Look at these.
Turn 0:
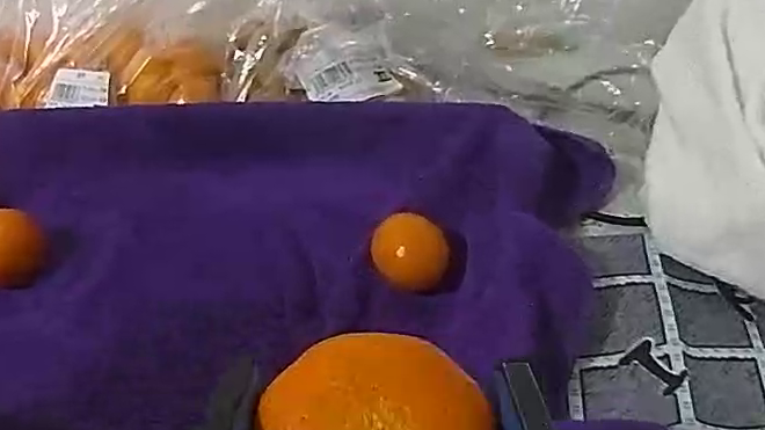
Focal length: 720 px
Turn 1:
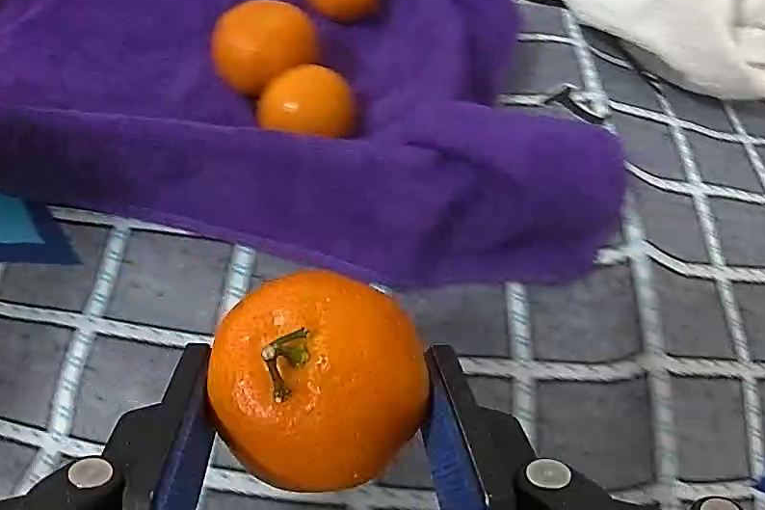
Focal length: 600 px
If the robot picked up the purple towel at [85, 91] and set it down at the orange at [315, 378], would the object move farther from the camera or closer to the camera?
Closer
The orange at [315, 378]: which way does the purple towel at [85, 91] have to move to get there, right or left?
Right
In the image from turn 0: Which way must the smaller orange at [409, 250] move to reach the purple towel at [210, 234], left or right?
Left
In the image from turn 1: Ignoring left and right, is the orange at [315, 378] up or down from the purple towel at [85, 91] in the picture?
Down
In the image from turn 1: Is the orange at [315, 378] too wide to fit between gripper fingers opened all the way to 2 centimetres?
Yes
